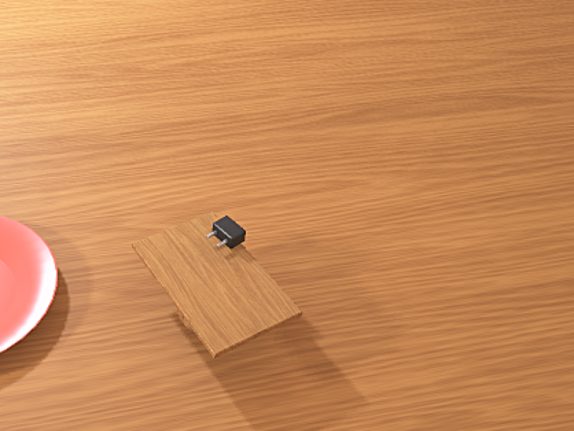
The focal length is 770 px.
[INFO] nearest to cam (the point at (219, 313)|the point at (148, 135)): the point at (219, 313)
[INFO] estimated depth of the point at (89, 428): 80.8 centimeters
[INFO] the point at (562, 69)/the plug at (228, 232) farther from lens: the point at (562, 69)
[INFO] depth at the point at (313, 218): 108.5 centimeters
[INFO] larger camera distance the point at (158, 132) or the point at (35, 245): the point at (158, 132)
